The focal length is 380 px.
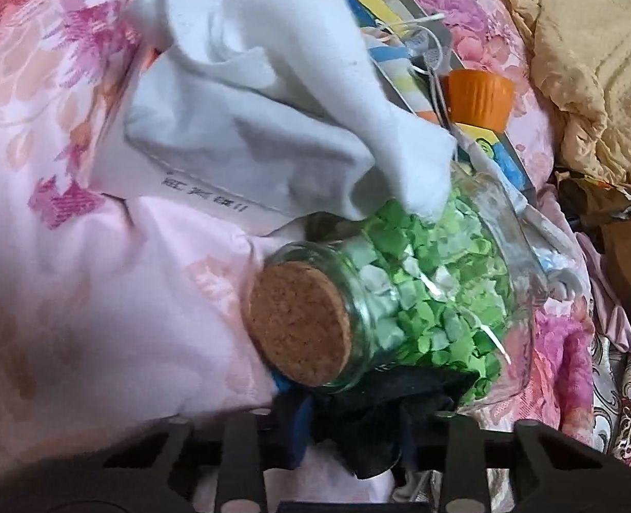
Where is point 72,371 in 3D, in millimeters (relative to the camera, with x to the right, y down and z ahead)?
(-71, 30, 91)

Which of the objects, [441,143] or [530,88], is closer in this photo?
[441,143]

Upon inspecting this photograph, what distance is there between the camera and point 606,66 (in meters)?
0.551

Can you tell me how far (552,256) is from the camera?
25.2 centimetres

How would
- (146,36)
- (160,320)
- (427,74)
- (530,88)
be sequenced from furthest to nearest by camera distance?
(530,88) → (427,74) → (160,320) → (146,36)

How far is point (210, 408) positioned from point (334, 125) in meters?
0.094

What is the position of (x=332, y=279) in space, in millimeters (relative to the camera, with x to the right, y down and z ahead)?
(5, 7, 120)

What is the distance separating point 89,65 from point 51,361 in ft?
0.296

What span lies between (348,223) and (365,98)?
54mm

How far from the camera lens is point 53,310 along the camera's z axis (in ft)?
0.308

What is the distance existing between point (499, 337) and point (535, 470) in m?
0.116

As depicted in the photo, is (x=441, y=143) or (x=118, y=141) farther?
(x=441, y=143)

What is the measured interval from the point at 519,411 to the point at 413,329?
134 mm

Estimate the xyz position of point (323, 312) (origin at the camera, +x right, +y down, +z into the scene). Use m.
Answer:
(0.003, 0.017, 0.119)

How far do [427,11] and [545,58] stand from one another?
194 millimetres

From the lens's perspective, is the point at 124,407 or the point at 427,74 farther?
the point at 427,74

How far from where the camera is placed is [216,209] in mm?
128

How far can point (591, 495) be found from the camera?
47 millimetres

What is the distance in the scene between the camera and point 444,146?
0.152m

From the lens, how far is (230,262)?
0.443ft

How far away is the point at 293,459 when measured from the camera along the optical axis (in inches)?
3.58

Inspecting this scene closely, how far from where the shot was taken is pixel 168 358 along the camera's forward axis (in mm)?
110

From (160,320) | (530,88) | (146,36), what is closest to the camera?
(146,36)
